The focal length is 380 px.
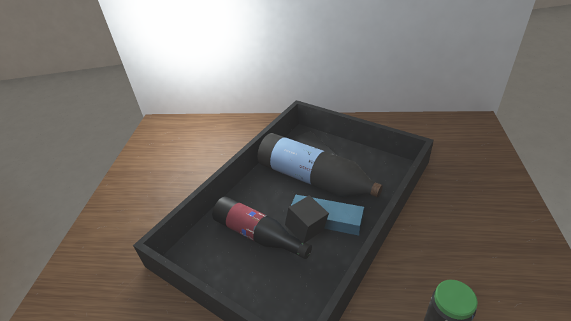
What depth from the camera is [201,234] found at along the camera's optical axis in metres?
0.85

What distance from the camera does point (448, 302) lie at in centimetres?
54.9

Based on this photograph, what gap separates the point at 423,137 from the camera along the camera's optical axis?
0.93 metres

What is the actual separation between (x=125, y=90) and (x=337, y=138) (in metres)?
2.08

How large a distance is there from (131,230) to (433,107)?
0.90m

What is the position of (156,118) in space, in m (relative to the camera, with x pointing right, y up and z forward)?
(-0.419, 0.136, 1.229)

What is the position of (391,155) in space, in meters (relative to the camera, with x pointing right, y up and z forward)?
(0.281, 0.014, 1.002)

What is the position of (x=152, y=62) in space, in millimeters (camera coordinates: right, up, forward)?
(-395, 292, 1124)

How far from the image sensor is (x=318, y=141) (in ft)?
3.46

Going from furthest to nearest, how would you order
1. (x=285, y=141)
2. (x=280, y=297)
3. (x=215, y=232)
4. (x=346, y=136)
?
(x=346, y=136)
(x=285, y=141)
(x=215, y=232)
(x=280, y=297)

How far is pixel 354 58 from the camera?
1.06 m

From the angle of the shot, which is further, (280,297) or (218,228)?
(218,228)

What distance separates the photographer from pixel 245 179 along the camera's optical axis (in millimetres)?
975

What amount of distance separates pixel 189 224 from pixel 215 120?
1.423 ft

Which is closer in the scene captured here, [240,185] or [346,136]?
[240,185]

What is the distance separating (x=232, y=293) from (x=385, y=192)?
1.384 ft

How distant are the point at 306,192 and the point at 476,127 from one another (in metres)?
0.54

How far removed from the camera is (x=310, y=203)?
2.486 feet

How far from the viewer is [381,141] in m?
1.00

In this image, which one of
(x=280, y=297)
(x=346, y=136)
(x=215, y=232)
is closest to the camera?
(x=280, y=297)

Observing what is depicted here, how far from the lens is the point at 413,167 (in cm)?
85.5

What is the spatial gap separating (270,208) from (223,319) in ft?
0.91
